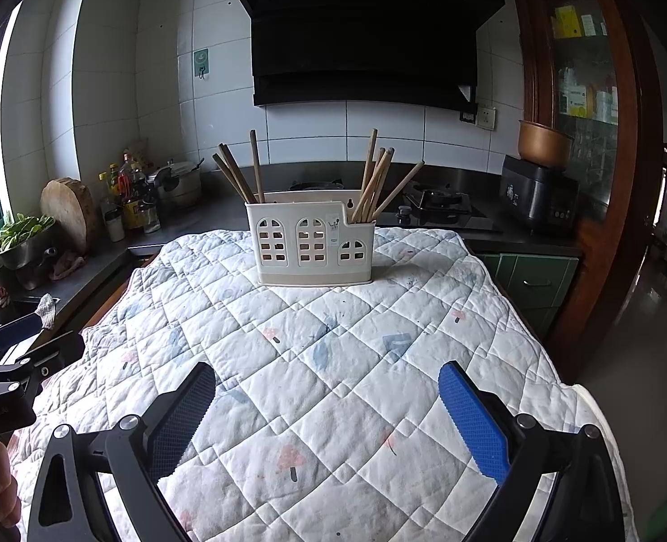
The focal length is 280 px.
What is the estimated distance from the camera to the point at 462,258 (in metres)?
0.54

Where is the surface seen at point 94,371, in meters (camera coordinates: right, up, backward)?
(-0.348, -0.141, -0.269)

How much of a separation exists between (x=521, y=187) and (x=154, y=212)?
50.08 inches

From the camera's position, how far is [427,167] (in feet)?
3.60

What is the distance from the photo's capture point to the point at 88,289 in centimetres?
53.2

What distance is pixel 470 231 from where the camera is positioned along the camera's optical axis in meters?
0.75

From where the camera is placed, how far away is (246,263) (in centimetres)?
52.7

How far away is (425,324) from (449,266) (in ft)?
0.62

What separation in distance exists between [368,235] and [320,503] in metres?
0.36

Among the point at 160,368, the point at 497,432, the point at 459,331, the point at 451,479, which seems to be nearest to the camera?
the point at 497,432

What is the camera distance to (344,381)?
11.46 inches

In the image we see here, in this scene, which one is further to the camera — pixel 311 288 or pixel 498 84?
pixel 498 84

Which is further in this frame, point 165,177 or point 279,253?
point 165,177

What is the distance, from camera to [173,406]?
71mm

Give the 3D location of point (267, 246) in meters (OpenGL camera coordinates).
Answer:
(-0.104, 0.039, -0.430)

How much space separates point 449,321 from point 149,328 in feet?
1.50

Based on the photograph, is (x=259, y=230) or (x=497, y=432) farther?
(x=259, y=230)

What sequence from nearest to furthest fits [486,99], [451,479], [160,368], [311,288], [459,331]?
[451,479] → [160,368] → [459,331] → [311,288] → [486,99]

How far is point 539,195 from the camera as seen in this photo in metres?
0.71

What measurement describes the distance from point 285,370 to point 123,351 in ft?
0.84

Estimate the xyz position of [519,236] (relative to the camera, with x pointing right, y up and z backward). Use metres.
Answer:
(0.599, 0.118, -0.741)

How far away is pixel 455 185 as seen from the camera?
1.13m

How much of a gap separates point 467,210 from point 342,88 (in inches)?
25.54
